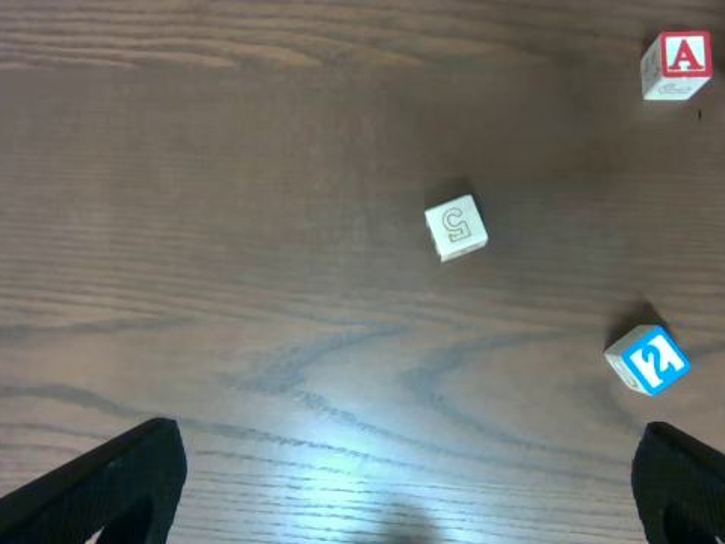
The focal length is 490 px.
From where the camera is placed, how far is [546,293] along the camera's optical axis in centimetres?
30.6

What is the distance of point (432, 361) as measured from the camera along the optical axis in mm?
313

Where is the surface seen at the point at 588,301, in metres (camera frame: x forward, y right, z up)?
(0.301, 0.144, -0.019)

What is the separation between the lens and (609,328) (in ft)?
0.977

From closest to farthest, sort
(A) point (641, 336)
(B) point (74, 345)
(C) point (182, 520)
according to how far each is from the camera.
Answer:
(A) point (641, 336), (C) point (182, 520), (B) point (74, 345)

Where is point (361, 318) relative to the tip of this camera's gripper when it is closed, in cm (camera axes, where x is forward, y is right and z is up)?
(22.8, -0.7, 0.4)

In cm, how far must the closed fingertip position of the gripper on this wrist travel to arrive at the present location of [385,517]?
24.5

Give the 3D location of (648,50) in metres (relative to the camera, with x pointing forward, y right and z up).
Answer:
(0.299, 0.185, 0.143)

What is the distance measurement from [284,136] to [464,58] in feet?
0.441

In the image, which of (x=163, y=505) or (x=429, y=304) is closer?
(x=163, y=505)

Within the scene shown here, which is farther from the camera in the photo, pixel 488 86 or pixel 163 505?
pixel 488 86

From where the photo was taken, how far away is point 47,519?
0.065 m

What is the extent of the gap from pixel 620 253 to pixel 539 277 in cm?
5.3

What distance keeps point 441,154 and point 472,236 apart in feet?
0.230

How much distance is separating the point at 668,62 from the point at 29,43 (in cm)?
44.6

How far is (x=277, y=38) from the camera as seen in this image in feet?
1.158

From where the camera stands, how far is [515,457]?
299 millimetres

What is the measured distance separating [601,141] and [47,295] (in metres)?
0.393

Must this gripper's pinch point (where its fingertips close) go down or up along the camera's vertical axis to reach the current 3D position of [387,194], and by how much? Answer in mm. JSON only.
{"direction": "up", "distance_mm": 86}

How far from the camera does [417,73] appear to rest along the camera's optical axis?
334mm

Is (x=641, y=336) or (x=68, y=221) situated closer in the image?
(x=641, y=336)

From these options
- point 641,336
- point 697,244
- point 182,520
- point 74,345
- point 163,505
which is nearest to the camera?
point 163,505

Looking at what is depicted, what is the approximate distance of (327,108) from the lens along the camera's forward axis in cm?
34.2

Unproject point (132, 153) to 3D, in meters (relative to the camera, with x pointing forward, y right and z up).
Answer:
(0.361, -0.162, 0.084)

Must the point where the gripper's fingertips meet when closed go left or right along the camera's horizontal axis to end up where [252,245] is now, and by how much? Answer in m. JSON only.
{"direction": "left", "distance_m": 0.080}

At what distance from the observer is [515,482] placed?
29.8 cm

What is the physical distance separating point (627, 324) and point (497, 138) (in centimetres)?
14.7
